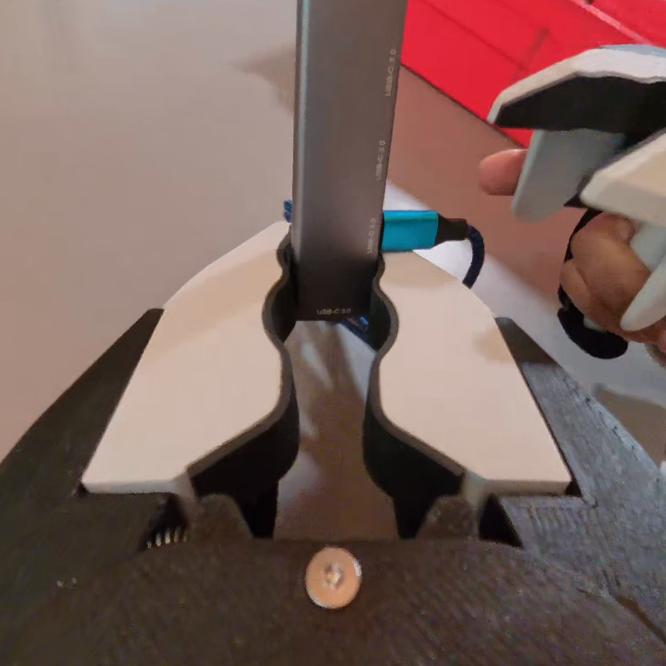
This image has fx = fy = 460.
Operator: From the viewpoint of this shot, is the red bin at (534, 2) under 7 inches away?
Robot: no
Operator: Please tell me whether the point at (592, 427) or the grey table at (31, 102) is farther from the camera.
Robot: the grey table at (31, 102)
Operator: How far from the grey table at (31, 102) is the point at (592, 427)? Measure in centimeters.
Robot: 26.7 centimeters
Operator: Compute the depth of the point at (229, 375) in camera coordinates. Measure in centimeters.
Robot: 8.2 centimeters
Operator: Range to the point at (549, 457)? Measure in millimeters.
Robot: 69 millimeters
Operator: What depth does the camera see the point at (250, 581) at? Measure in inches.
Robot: 2.1 inches
